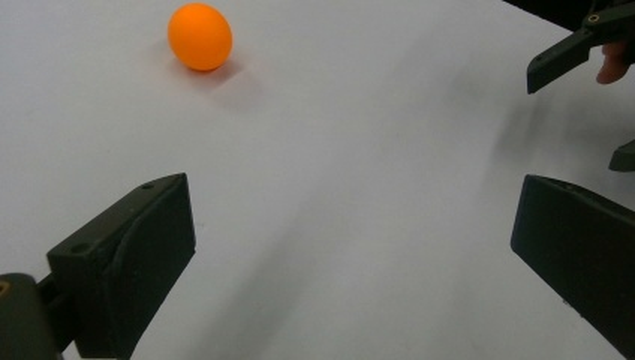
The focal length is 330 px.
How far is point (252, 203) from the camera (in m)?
0.17
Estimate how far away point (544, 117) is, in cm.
26.5
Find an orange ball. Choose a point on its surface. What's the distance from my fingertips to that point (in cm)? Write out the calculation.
Where the fingertips would meet: pixel (346, 185), depth ≈ 11.2 cm
Orange ball: pixel (199, 32), depth ≈ 19.8 cm
Forward = object depth − fingertip depth = 19.8 − 11.2 = 8.6 cm
Right of the fingertips ≈ -8.2 cm
Down from the fingertips ≈ -9.2 cm
Distance = √(forward² + right² + down²) = √(8.6² + (-8.2)² + (-9.2)²) = 15.0 cm
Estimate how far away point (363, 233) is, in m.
0.18
